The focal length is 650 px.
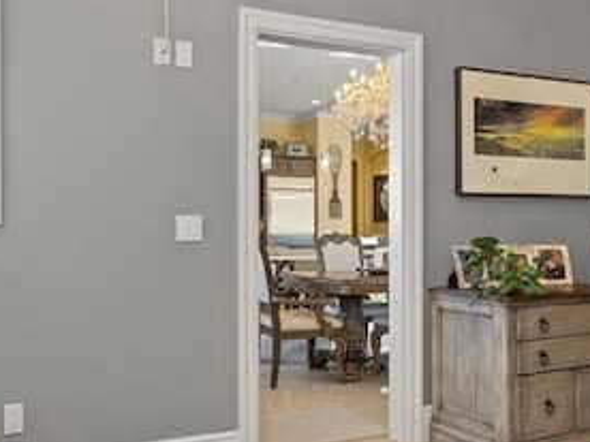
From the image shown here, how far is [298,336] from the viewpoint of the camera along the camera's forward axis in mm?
4684

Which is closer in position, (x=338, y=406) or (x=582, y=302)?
(x=582, y=302)

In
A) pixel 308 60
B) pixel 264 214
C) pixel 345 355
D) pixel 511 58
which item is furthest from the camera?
pixel 264 214

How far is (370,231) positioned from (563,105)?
22.1 ft

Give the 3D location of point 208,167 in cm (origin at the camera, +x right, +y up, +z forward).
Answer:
(-40, 24, 296)

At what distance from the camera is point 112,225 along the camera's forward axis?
109 inches

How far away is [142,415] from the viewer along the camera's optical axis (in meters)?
2.81

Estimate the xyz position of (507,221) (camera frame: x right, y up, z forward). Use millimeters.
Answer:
(1210, -2, 3734)

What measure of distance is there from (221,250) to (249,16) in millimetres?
1098

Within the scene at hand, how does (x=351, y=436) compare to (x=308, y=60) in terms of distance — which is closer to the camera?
(x=351, y=436)

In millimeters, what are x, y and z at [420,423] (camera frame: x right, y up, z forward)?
(654, -1071, 3410)

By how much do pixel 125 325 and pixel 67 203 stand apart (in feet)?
1.89

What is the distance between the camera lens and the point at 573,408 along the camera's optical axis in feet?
10.3

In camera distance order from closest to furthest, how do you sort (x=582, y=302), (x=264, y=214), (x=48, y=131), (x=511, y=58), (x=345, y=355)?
(x=48, y=131), (x=582, y=302), (x=511, y=58), (x=345, y=355), (x=264, y=214)

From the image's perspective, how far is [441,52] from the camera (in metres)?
3.53

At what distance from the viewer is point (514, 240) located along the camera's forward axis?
376 cm

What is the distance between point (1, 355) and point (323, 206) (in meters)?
7.88

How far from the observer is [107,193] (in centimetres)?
276

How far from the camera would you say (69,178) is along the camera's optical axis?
2695 millimetres

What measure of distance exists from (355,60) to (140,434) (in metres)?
5.79

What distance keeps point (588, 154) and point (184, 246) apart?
257 centimetres

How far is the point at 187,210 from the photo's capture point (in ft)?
9.55

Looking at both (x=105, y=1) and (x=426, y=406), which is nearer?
(x=105, y=1)
